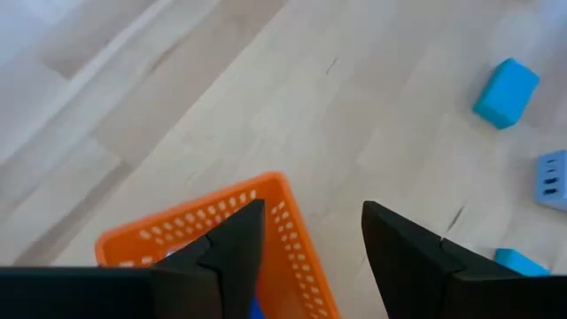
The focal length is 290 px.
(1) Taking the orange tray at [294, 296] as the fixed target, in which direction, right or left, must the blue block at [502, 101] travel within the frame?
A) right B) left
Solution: B) left
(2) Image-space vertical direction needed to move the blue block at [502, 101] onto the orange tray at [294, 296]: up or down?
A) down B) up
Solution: A) down
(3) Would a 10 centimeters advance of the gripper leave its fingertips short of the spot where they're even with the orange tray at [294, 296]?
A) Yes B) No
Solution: B) No
